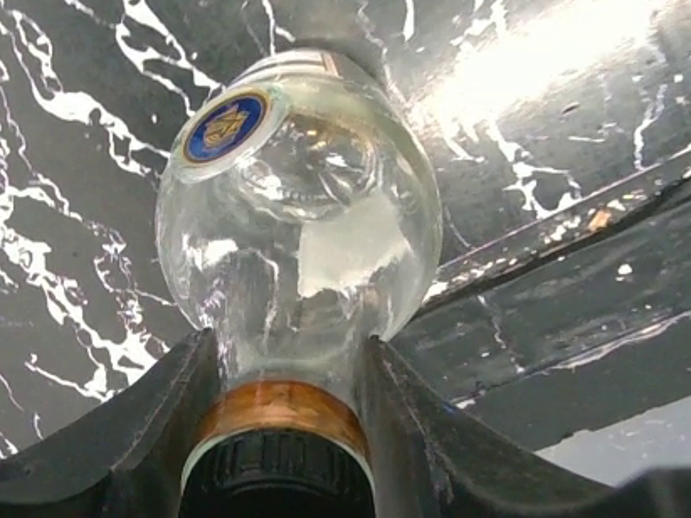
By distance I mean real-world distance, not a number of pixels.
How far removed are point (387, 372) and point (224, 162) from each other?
0.08m

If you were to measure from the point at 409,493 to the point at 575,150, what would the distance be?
0.954ft

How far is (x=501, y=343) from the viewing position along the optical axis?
0.39 m

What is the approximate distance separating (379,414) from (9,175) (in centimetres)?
31.2

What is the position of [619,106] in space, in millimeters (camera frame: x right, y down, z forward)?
(134, -75, 334)

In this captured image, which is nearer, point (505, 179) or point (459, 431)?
point (459, 431)

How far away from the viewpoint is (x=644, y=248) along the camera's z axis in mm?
369

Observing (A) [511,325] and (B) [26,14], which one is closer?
(B) [26,14]

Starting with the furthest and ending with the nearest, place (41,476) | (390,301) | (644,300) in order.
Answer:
(644,300)
(390,301)
(41,476)

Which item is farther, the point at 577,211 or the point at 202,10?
the point at 577,211

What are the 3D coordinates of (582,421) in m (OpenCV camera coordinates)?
(0.145, 0.100, 0.412)

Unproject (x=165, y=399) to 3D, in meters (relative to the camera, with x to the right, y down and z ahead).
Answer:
(-0.028, 0.022, 0.100)

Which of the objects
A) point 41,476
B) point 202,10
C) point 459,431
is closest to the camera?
point 41,476

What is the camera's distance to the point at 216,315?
0.15 m

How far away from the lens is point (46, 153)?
0.35m

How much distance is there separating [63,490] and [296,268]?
3.74 inches

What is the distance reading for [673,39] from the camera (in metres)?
0.32

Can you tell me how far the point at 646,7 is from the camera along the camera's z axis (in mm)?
315

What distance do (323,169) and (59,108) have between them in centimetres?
23.2

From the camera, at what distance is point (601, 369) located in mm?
397

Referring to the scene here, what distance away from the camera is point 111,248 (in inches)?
14.55

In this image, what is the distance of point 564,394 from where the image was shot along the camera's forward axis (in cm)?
40.5
